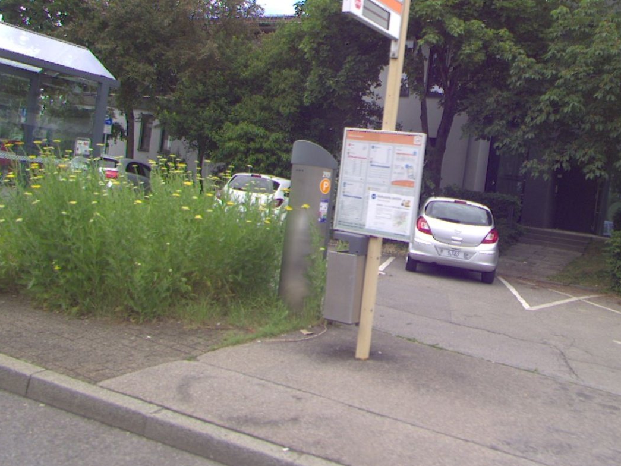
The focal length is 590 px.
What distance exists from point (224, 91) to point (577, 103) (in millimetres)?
11848

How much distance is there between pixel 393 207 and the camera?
15.4 feet

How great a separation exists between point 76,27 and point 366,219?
725 inches

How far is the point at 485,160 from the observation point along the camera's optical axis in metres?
21.0

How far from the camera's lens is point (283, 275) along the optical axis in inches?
262

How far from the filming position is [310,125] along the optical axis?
61.8 ft

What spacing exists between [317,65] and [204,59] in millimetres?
5637

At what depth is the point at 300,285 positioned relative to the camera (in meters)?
5.87

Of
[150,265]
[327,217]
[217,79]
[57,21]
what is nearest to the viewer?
[150,265]

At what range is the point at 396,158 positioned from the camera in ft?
15.3

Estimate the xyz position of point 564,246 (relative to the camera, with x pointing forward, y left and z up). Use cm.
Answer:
(1642, -750, -40)

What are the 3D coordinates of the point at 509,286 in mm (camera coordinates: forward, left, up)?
(10793, -3787, -986)

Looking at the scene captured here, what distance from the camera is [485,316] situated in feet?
24.7

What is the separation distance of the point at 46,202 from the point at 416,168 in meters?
3.32

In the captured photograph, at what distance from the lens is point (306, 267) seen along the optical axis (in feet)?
19.3

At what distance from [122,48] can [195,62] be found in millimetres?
2516

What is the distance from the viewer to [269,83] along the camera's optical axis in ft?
62.8

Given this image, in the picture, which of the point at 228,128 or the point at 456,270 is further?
the point at 228,128

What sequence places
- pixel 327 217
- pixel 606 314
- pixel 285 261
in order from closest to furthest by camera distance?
1. pixel 327 217
2. pixel 285 261
3. pixel 606 314

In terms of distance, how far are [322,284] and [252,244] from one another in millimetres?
825

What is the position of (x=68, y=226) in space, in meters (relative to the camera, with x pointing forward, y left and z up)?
(5.58, 2.08, 0.07)

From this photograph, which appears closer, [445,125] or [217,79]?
[445,125]

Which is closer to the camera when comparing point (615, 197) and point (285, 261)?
point (285, 261)
